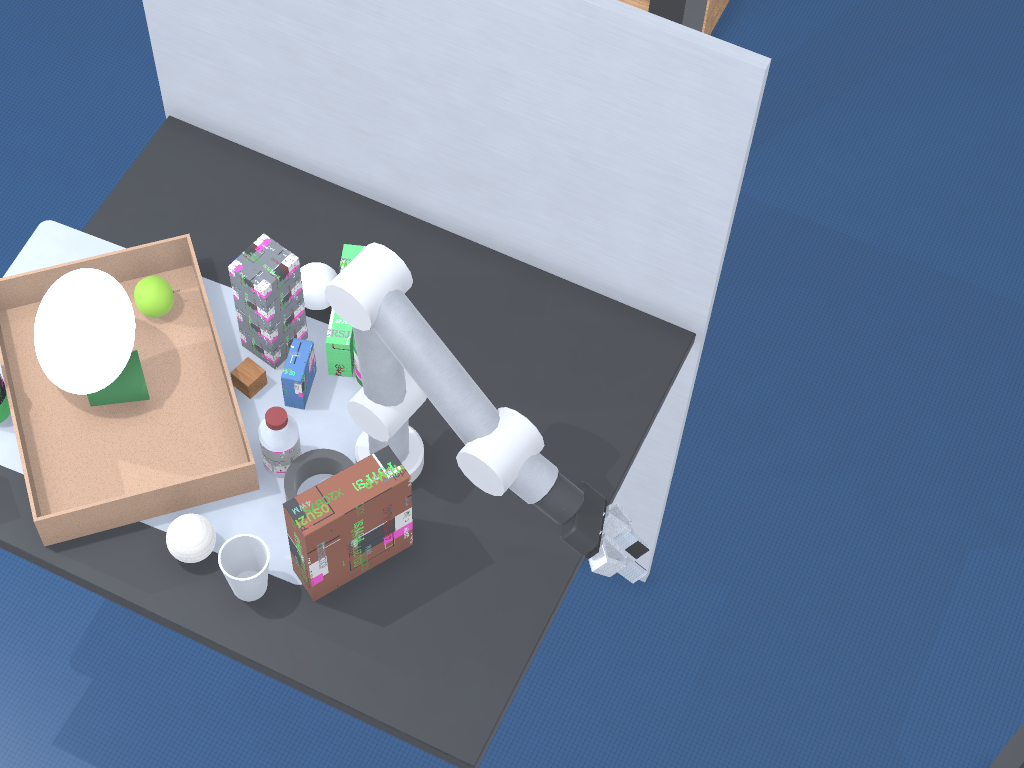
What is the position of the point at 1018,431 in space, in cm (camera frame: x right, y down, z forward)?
(101.8, 9.5, 361.4)

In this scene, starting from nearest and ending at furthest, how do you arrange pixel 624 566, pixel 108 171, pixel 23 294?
pixel 624 566, pixel 23 294, pixel 108 171

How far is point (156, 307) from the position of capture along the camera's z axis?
2.599 metres

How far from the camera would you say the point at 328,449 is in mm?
2486

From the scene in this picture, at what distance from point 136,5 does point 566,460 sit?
2071 mm

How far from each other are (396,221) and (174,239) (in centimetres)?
34.2

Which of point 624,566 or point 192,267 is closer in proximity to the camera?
point 624,566

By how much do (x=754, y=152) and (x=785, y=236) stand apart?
0.231m

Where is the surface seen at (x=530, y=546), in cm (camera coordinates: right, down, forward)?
(2.5, 22.3, 247.4)

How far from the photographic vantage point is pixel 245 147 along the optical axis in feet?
9.228

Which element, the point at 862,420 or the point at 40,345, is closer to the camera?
the point at 40,345

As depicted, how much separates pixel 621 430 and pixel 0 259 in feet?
5.644

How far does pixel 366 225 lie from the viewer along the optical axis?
2.744m

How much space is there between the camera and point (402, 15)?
2388 millimetres

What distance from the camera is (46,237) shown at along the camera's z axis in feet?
8.893

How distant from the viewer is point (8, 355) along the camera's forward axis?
2.598 m

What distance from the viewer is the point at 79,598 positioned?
11.010ft
